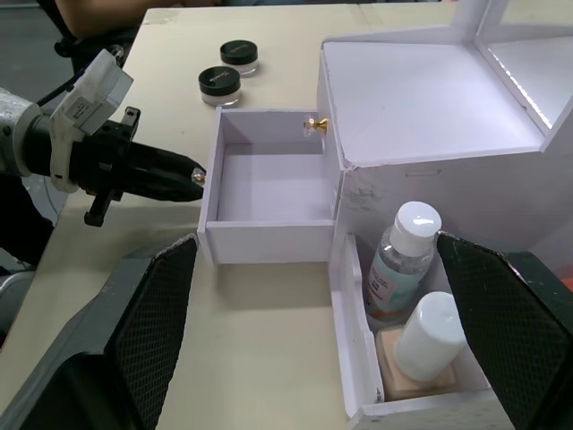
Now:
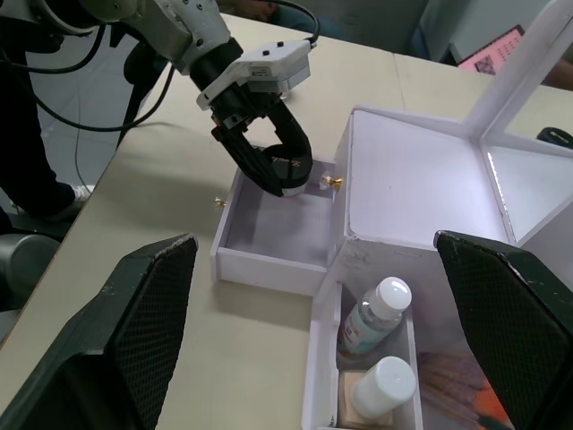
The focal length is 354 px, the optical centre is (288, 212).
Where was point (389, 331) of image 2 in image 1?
[423, 270]
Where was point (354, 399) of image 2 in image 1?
[400, 360]
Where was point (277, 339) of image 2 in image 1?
[296, 319]
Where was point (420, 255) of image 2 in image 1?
[438, 171]
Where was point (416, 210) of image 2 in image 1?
[421, 124]
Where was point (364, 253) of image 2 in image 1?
[371, 186]
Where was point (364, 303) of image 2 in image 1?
[386, 247]
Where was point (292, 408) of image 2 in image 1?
[330, 392]
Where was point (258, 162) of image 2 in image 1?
moved
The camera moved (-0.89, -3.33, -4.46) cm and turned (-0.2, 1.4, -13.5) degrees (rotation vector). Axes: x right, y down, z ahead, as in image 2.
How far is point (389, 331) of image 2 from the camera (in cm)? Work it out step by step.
Match in image 1: (423, 270)
Lens distortion: small
Without the rotation = (423, 270) rotated by (0.2, -1.4, 13.5) degrees = (396, 297)
Disparity in y = 297 - 331 = -34 px
Pixels from centre = 297 - 212 = 85 px
Depth = (focal length * move down - pixels from centre * move ahead) / disparity = (354 * (-3.33) - 85 * (-4.46)) / (-34) = (-1178.82 - (-379.1)) / (-34) = -799.72 / (-34) = 23.5 cm
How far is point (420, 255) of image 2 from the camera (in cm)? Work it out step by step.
Match in image 1: (438, 171)
Lens distortion: small
Without the rotation = (438, 171) rotated by (0.2, -1.4, 13.5) degrees = (433, 205)
Disparity in y = 205 - 255 = -50 px
Pixels from centre = 205 - 212 = -7 px
Depth = (focal length * move down - pixels from centre * move ahead) / disparity = (354 * (-3.33) - (-7) * (-4.46)) / (-50) = (-1178.82 - 31.22) / (-50) = -1210.04 / (-50) = 24.2 cm
